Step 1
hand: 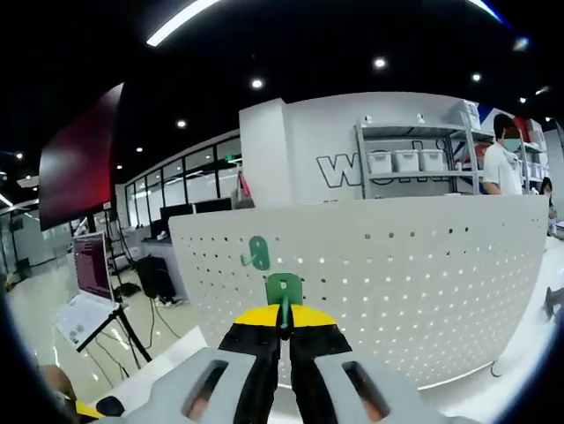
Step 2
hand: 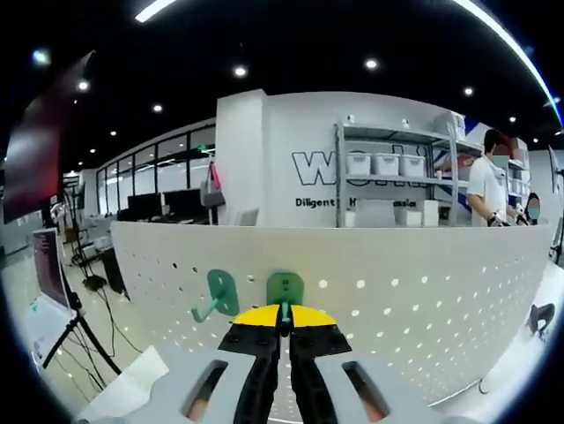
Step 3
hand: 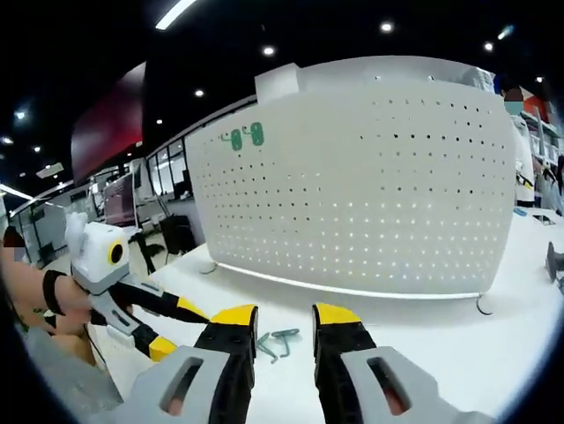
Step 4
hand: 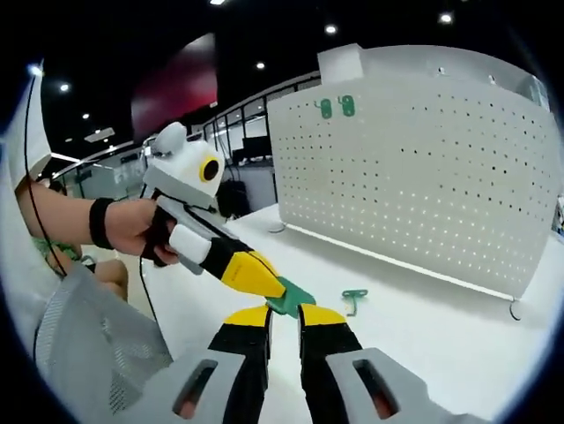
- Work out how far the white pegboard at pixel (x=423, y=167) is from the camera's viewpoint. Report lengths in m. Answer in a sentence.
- The white pegboard at pixel (x=423, y=167) sits 0.25 m from the camera.
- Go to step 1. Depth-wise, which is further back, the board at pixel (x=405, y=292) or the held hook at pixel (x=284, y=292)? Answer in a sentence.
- In terms of distance to the camera, between the board at pixel (x=405, y=292) and the held hook at pixel (x=284, y=292) the larger belongs to the board.
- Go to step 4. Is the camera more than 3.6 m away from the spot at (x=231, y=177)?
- no
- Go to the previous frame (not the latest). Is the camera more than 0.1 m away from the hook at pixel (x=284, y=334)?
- yes
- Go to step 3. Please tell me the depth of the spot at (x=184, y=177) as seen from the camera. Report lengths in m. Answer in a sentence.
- The distance between the camera and the spot at (x=184, y=177) comes out to 2.58 m.
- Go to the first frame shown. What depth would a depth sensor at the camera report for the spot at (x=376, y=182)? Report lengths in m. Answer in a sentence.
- Along the camera's viewing axis, the spot at (x=376, y=182) is 2.29 m out.
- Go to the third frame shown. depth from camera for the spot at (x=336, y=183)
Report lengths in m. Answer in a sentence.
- The distance between the camera and the spot at (x=336, y=183) comes out to 0.28 m.
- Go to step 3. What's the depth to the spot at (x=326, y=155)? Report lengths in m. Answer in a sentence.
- From the lens, the spot at (x=326, y=155) is about 0.27 m away.
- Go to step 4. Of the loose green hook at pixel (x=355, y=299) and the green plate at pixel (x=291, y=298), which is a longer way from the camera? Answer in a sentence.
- For the loose green hook at pixel (x=355, y=299) versus the green plate at pixel (x=291, y=298), the deeper object is the loose green hook.
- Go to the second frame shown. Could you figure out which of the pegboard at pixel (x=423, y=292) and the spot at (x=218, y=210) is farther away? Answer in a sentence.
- Out of the pegboard at pixel (x=423, y=292) and the spot at (x=218, y=210), the one further from the camera is the spot at (x=218, y=210).
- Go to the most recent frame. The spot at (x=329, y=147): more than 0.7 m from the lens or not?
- no
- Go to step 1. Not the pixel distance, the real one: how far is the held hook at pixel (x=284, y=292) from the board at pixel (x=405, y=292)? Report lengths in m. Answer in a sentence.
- As the crow flies, the held hook at pixel (x=284, y=292) to the board at pixel (x=405, y=292) is 0.16 m.
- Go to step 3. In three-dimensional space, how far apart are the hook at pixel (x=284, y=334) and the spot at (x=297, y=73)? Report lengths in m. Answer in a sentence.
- Between the hook at pixel (x=284, y=334) and the spot at (x=297, y=73), the distance is 3.01 m.
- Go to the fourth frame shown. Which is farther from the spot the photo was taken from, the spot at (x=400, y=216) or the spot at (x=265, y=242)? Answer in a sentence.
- Comparing how far the spot at (x=400, y=216) and the spot at (x=265, y=242) are from the camera, the farther is the spot at (x=265, y=242).
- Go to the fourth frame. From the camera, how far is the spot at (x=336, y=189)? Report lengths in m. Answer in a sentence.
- Along the camera's viewing axis, the spot at (x=336, y=189) is 0.40 m out.
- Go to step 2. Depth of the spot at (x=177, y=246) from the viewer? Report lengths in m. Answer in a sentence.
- The distance from the camera to the spot at (x=177, y=246) is 0.14 m.
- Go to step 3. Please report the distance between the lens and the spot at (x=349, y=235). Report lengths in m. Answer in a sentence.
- The z-distance from the camera to the spot at (x=349, y=235) is 0.30 m.
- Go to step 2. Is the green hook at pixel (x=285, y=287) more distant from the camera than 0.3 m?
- no
